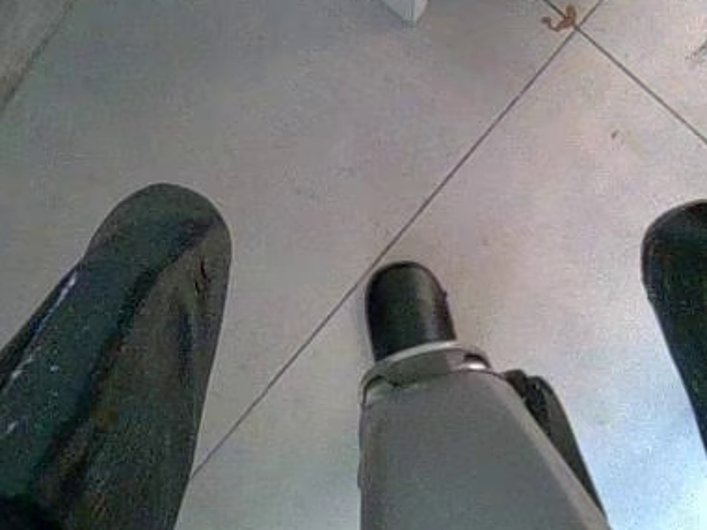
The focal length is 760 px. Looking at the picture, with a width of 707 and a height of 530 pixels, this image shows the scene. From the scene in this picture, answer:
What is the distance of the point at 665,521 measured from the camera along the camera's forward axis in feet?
2.170

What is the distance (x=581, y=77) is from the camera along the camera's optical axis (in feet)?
2.005

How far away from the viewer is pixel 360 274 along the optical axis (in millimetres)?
655

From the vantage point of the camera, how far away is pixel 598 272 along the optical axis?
63.6 cm

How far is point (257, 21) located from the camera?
2.060 feet

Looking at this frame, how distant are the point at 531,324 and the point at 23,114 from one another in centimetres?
48.1

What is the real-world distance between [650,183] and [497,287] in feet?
0.513

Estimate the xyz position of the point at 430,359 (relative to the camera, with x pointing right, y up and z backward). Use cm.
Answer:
(3.9, -4.7, -38.6)

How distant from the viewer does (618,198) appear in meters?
0.624

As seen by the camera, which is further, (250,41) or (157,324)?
(250,41)

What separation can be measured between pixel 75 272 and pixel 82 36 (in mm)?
639

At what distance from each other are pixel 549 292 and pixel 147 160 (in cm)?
36.6

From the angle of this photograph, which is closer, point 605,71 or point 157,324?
point 157,324

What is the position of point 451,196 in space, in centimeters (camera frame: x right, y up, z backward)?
(8.4, 6.0, -63.6)

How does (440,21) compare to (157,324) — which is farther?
(440,21)

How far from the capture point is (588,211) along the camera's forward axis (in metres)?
0.628

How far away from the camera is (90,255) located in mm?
82

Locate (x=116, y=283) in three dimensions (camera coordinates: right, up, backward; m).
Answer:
(-0.023, -0.002, -0.075)

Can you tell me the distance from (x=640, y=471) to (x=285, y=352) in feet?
1.071

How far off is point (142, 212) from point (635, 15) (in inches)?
23.86

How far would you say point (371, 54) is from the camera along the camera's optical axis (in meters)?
0.623
